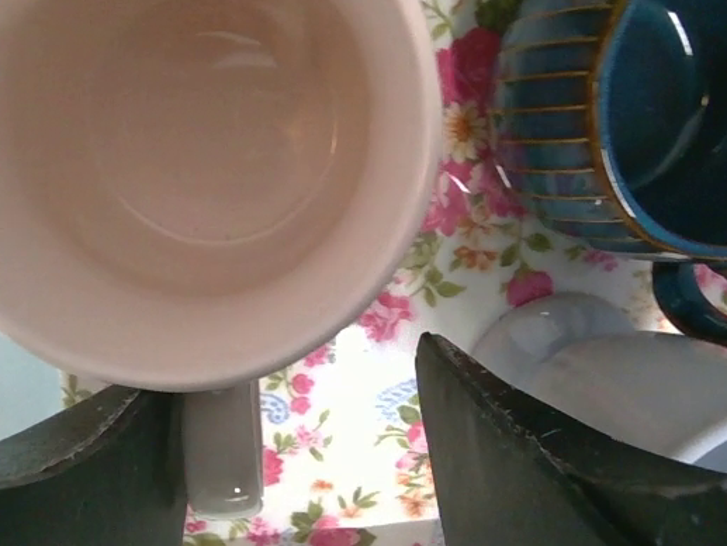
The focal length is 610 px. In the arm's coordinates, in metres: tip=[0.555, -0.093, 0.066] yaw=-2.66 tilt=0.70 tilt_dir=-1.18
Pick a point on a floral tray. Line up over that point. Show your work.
Floral tray: pixel (345, 498)
Where the gripper would land: (301, 302)
Gap right in the picture: about 0.016 m
Gap up in the picture: about -0.071 m
Picture right, in the arm's axes = (cos(yaw), sin(yaw)) = (cos(-2.66), sin(-2.66)) = (-0.886, -0.463)
Picture up, in the arm's axes = (-sin(yaw), cos(yaw)) = (0.463, -0.886)
Move = gap right * picture right + gap up * picture up = 0.016 * (-0.886, -0.463) + (-0.071) * (0.463, -0.886) = (-0.047, 0.055) m
Goal = tip + move = (0.555, -0.093) + (-0.047, 0.055) = (0.508, -0.038) m
Length of the move = sqrt((-0.047)^2 + 0.055^2) = 0.072 m
Lined up already (within 0.02 m)? 0.072 >= 0.02, so no
